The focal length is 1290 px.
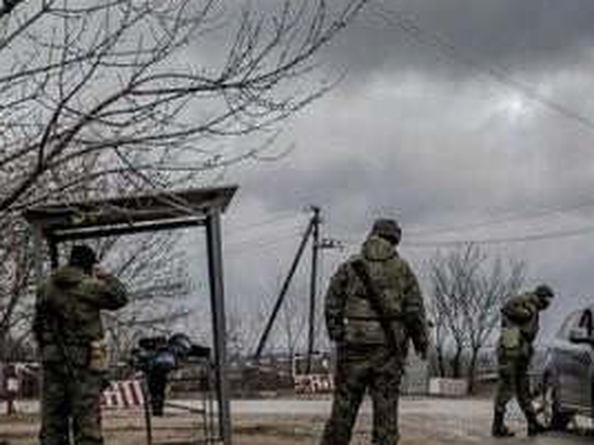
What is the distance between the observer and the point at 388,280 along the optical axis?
1050cm

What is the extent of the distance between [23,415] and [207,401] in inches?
510

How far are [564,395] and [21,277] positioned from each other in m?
15.6

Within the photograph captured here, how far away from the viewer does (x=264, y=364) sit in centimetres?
5003

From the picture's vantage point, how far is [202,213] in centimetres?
1149

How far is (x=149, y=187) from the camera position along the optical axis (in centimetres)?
991

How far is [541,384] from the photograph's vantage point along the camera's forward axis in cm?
1702

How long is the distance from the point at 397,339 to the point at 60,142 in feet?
10.4

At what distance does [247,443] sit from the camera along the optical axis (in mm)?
14026

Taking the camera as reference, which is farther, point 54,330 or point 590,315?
point 590,315

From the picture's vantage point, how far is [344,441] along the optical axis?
10643 mm

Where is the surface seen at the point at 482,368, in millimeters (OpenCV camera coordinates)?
(9534, 7552, 66037)

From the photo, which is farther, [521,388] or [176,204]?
[521,388]

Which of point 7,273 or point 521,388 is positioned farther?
point 7,273

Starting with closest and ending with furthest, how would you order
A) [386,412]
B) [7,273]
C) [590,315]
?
[386,412]
[590,315]
[7,273]

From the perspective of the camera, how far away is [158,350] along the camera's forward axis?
1444 centimetres

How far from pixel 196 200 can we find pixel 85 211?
961 millimetres

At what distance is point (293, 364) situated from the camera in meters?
47.5

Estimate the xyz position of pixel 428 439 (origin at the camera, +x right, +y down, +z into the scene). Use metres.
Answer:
(1.51, 2.50, 14.75)

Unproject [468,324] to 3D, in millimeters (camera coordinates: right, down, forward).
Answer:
(9499, 5650, 70951)

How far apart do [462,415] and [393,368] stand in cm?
1128

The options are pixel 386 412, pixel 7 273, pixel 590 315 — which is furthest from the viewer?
pixel 7 273

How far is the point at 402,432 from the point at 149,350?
3.35 meters
